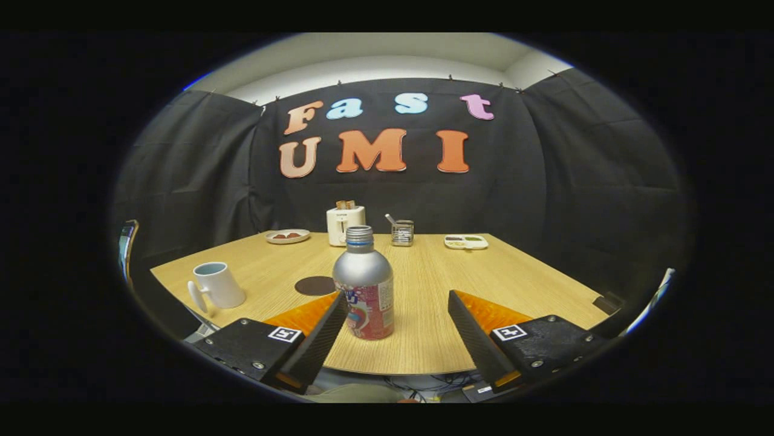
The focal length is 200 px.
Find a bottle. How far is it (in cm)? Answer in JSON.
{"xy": [353, 283], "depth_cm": 19.3}
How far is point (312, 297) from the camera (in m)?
0.33
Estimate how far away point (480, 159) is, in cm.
86.0
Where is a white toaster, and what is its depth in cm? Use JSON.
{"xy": [345, 218], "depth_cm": 72.2}
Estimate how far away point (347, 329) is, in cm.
23.6
